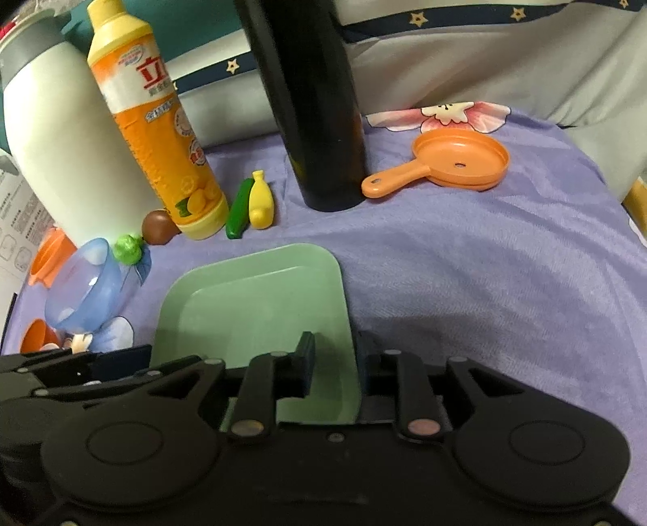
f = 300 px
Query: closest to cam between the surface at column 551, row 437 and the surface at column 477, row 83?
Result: surface at column 551, row 437
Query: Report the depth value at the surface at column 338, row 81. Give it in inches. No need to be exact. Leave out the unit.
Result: 7
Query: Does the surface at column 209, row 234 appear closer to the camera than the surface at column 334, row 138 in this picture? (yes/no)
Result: No.
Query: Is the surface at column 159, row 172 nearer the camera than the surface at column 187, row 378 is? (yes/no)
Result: No.
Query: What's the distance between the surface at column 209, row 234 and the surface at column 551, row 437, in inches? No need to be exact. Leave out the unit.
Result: 11
